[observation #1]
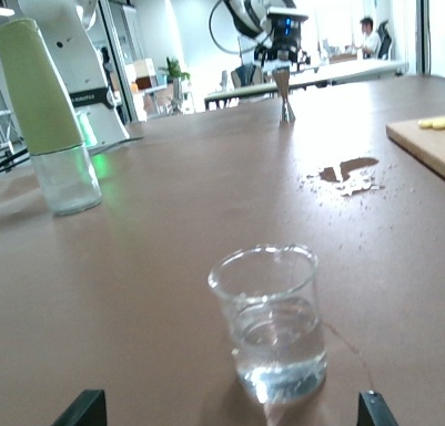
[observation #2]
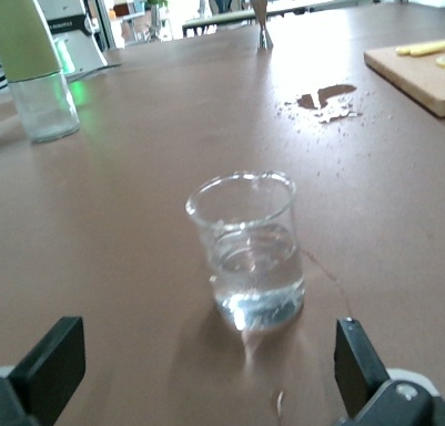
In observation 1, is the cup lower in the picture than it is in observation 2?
Yes.

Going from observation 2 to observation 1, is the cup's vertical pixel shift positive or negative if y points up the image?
Negative.

